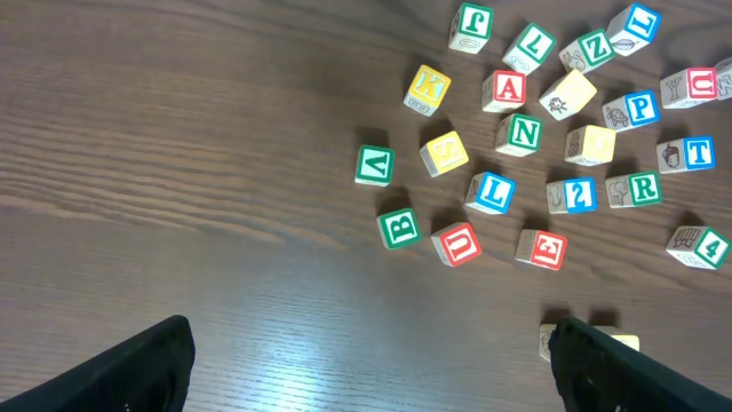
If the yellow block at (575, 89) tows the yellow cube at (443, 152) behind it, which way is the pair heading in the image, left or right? right
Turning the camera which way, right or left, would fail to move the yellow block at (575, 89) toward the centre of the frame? left
